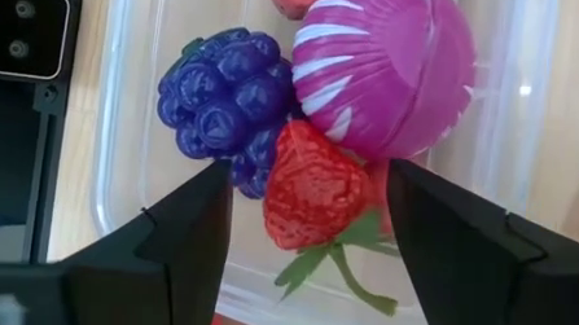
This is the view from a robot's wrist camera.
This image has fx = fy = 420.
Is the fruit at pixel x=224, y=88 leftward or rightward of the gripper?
Left.
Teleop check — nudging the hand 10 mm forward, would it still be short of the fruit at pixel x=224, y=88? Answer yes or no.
Yes.
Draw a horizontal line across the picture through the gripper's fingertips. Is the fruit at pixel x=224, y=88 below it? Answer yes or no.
No.
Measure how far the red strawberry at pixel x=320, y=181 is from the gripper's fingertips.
Around 5 mm.
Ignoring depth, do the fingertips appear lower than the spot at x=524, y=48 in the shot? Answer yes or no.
Yes.
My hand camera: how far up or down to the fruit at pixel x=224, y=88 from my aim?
Up by 17 mm.
